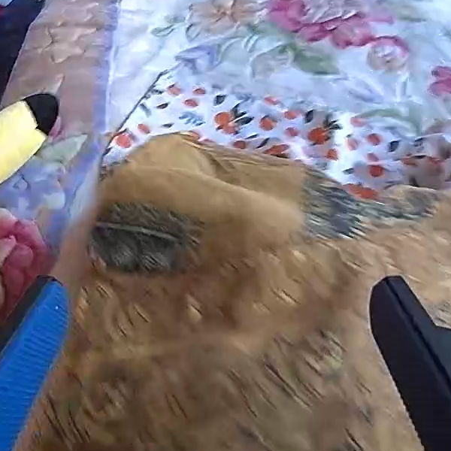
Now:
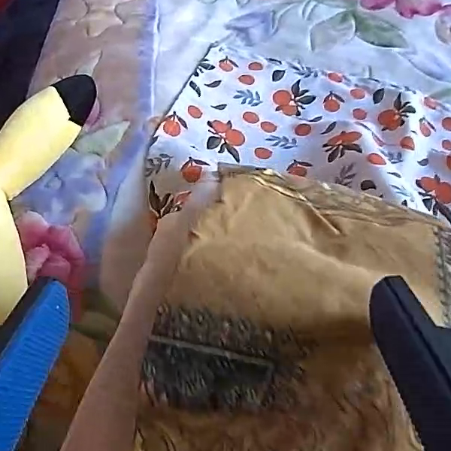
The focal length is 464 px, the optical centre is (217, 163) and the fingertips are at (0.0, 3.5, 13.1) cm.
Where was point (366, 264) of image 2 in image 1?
[249, 187]
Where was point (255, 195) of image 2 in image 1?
[173, 145]
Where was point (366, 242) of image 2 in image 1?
[250, 175]
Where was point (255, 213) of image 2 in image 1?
[171, 154]
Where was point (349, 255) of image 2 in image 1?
[239, 182]
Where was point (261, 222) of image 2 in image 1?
[175, 160]
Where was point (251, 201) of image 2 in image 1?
[169, 148]
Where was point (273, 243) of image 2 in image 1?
[181, 169]
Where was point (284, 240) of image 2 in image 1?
[190, 170]
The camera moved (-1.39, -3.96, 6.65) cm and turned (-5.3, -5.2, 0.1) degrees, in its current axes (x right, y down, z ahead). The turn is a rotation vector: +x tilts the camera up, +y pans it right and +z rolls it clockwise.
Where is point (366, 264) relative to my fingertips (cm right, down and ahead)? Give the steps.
Match in image 1: (249, 187)
Lens distortion: large, but it mostly cancels out here
Corrected for the turn = (249, 187) rotated by (5.3, 5.2, -0.1) degrees = (292, 144)
Disparity in y = 144 − 264 = -120 px
Pixels from centre = 144 − 163 = -19 px
Depth = (focal length × move down − pixels from centre × move ahead) / disparity = (464 × (-3.96) − (-19) × 6.65) / (-120) = (-1837.44 − (-126.35)) / (-120) = -1711.09 / (-120) = 14.3 cm
Right of the camera ≈ 4.8 cm
Down from the camera ≈ 3.2 cm
Offset = (right, down, depth) − fingertips = (4.8, 3.2, 14.3) − (0.0, 3.5, 13.1) = (4.8, -0.3, 1.2) cm
Between the fingers? maybe
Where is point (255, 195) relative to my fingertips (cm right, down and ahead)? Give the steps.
Match in image 1: (173, 145)
Lens distortion: small
Corrected for the turn = (173, 145) rotated by (5.3, 5.2, -0.1) degrees = (215, 102)
Disparity in y = 102 − 195 = -93 px
Pixels from centre = 102 − 163 = -61 px
Depth = (focal length × move down − pixels from centre × move ahead) / disparity = (464 × (-3.96) − (-61) × 6.65) / (-93) = (-1837.44 − (-405.65)) / (-93) = -1431.79 / (-93) = 15.4 cm
Right of the camera = (x − centre x) × depth / focal length = (255 − 217) × 15.4 / 464 = 1.3 cm
Down from the camera = (y − centre y) × depth / focal length = (195 − 163) × 15.4 / 464 = 1.1 cm
Offset = (right, down, depth) − fingertips = (1.3, 1.1, 15.4) − (0.0, 3.5, 13.1) = (1.3, -2.4, 2.3) cm
Between the fingers? no
